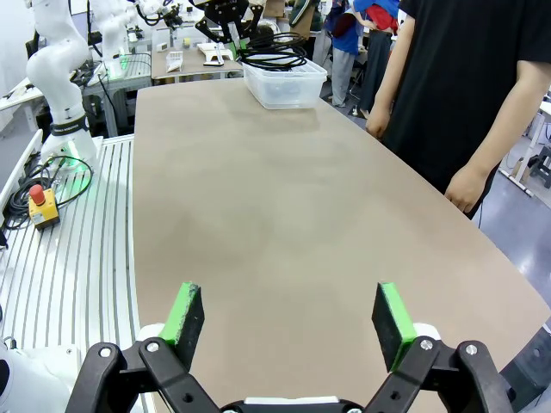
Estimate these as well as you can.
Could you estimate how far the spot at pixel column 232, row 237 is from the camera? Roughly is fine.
465 mm
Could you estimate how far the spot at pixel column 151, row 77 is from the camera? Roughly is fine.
1753 mm
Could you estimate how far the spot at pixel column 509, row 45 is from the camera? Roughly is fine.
479 mm
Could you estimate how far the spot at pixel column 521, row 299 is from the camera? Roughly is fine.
389 mm
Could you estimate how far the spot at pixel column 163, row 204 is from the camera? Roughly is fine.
513 mm
